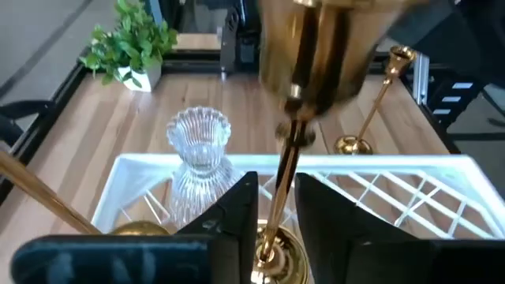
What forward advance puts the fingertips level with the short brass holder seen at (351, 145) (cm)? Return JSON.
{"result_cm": 33.8}
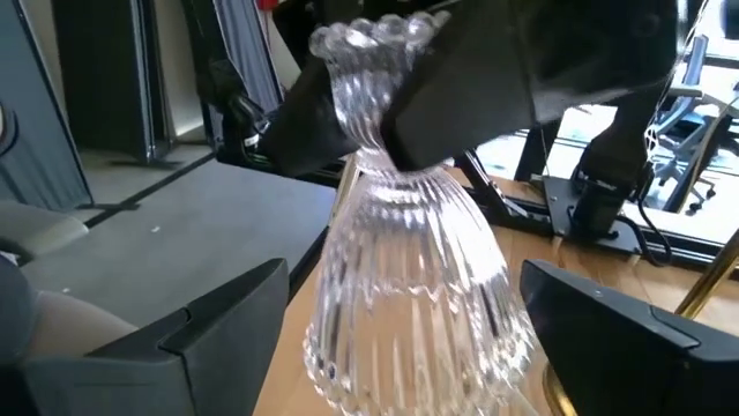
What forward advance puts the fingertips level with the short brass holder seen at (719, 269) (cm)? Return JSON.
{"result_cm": 2.6}
